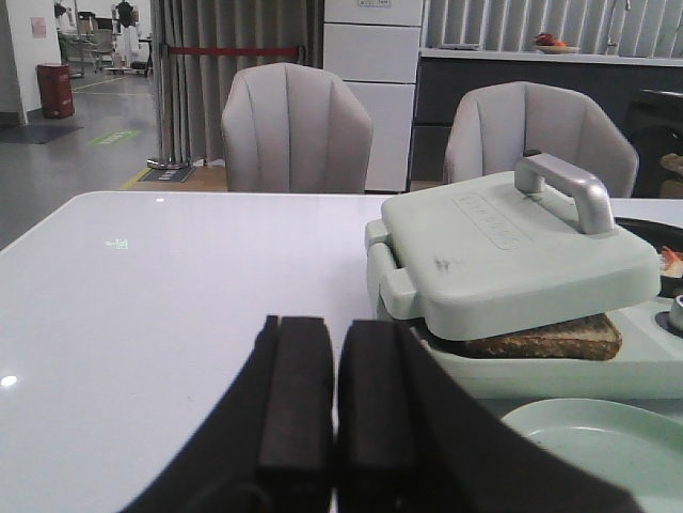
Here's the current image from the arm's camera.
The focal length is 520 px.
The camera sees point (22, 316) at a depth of 50.1 cm.
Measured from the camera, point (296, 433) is 7.7 cm away.
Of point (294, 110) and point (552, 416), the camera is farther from point (294, 110).
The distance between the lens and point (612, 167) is 131.8 cm.
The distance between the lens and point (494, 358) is 36.3 cm.
